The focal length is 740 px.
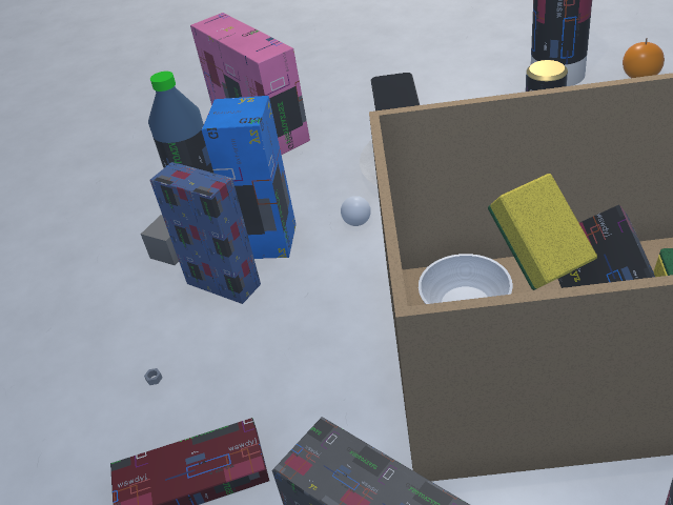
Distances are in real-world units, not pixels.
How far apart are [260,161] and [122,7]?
1.037m

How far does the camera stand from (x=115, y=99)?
1353mm

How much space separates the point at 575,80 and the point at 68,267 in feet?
2.691

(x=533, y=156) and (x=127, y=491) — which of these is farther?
(x=533, y=156)

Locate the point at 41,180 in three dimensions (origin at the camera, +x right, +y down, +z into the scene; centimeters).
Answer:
(-46.4, -11.3, 117.2)

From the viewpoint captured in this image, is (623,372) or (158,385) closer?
(623,372)

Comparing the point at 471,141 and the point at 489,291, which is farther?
the point at 489,291

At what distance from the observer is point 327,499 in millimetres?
514

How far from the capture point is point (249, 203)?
0.897 meters

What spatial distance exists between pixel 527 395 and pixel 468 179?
29.1 cm

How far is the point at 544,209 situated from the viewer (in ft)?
2.263

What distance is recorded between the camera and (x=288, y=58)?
1061mm

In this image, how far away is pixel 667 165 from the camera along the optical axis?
81.2 cm

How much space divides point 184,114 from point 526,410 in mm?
593

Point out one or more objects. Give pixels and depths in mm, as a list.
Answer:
- phone (394, 92): 1225 mm
- box (192, 468): 701 mm
- ball (355, 210): 954 mm
- bowl (464, 279): 860 mm

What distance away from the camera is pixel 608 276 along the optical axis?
702 mm

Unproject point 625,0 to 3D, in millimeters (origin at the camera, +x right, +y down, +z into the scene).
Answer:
(551, -480, 1397)

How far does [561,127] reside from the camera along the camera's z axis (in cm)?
77.7
